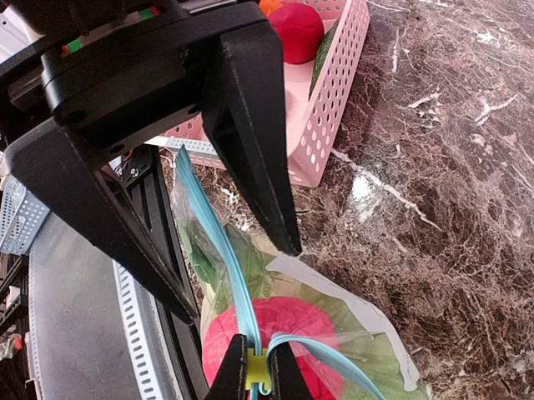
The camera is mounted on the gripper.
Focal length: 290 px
the pinkish-red round toy vegetable seen at x=297, y=22 fingertip range - 33.0 centimetres
